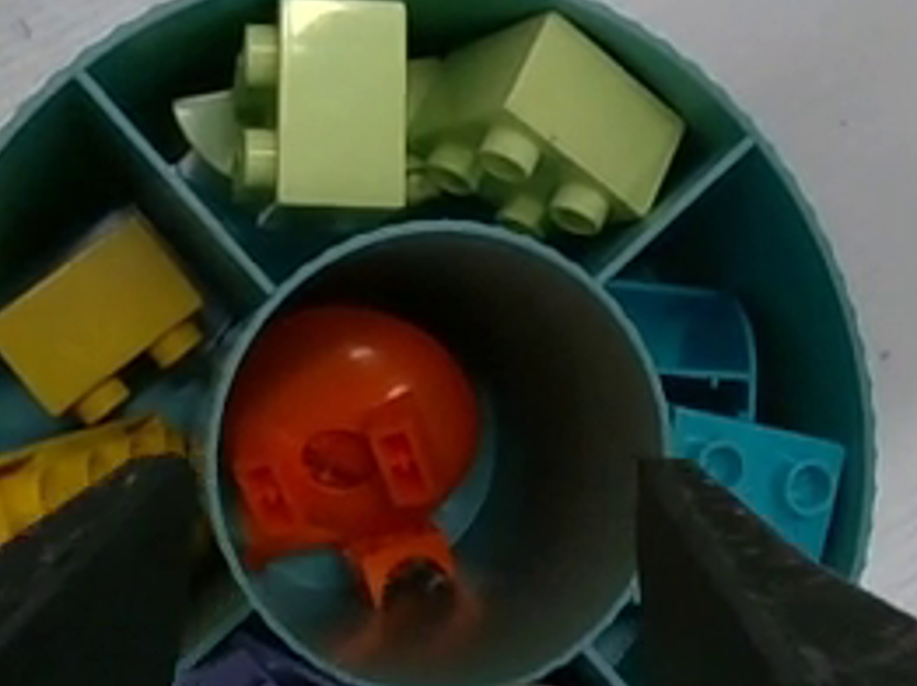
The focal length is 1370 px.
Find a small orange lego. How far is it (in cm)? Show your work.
Position in the image: (351, 432)
Edges: (332, 546), (373, 312)
Apparent span = sqrt((373 - 332)^2 + (546 - 312)^2) = 238 px
Real span ≈ 4.1 cm
Depth = focal length * real span / apparent span = 1370 * 4.1 / 238 = 23.6 cm
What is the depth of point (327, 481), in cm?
23.5
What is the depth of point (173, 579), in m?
0.14
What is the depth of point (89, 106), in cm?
20.1
